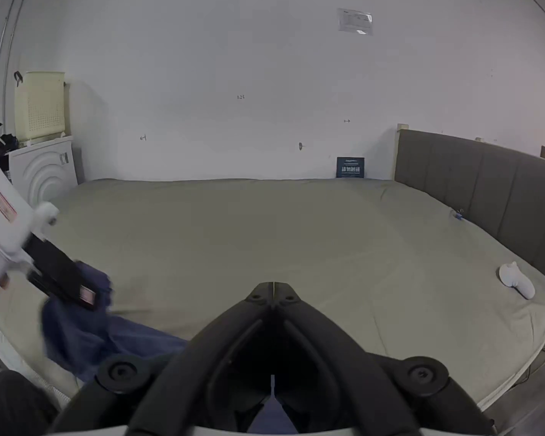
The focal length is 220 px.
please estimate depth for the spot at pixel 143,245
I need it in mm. 549 millimeters
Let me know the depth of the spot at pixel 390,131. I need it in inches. 44.5 inches
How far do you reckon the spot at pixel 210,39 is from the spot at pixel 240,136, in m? 0.617 meters
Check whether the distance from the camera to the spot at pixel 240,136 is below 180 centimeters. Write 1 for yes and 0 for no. 1
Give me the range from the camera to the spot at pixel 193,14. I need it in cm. 82.6 centimeters
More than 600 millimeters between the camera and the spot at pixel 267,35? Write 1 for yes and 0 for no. 1
